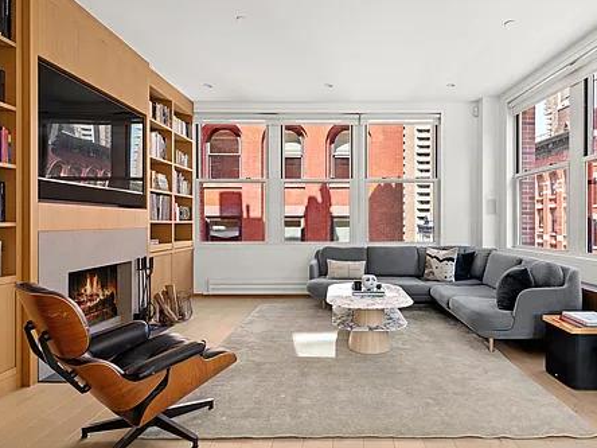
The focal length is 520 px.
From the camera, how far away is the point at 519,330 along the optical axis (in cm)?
420

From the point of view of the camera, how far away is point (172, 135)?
683 centimetres

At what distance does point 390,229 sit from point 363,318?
11.1ft

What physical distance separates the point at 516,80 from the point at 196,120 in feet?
14.8

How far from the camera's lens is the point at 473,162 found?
7437 millimetres

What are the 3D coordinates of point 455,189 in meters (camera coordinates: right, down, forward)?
(2.31, -0.52, 7.47)

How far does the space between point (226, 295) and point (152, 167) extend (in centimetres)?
221

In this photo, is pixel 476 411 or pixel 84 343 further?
pixel 476 411

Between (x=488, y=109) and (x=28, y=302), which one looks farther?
(x=488, y=109)

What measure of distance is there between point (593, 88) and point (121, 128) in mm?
4615

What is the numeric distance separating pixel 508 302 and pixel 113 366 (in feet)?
10.7

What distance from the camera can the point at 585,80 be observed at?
16.1 ft

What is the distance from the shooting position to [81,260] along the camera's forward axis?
432 centimetres

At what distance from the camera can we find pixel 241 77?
634 cm

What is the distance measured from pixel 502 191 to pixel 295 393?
4839 mm

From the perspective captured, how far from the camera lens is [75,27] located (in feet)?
13.9

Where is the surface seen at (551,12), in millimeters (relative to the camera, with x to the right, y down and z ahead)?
(2106, -1755, 4156)

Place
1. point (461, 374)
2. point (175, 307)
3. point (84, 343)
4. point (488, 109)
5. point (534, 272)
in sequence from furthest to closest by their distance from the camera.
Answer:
point (488, 109) → point (175, 307) → point (534, 272) → point (461, 374) → point (84, 343)

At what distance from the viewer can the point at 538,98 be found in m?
5.96

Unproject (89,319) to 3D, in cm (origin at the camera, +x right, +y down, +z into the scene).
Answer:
(-194, 89, 495)

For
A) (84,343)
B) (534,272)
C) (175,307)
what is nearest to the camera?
(84,343)

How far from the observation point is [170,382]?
2.50m

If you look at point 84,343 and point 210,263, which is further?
point 210,263
